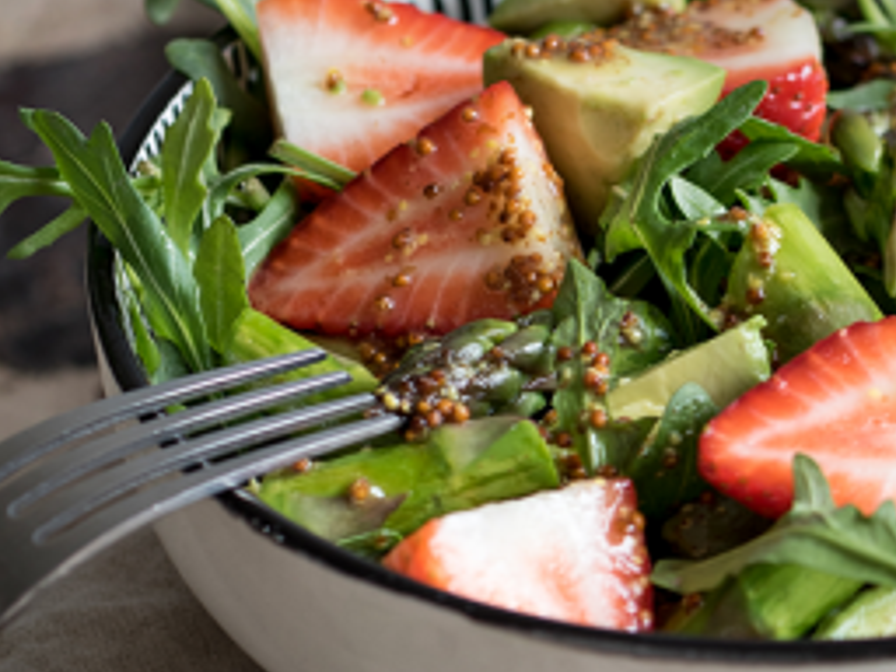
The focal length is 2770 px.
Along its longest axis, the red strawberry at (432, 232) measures 1.4 inches.
